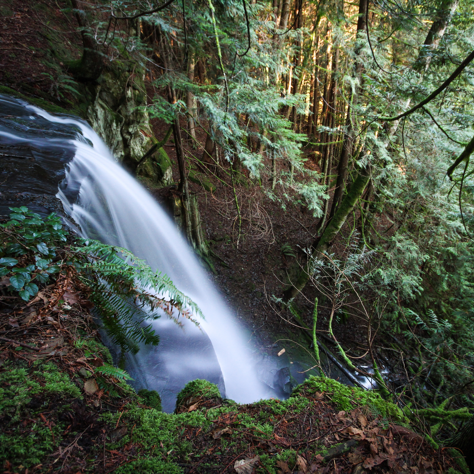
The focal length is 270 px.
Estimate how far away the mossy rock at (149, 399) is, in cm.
247.5
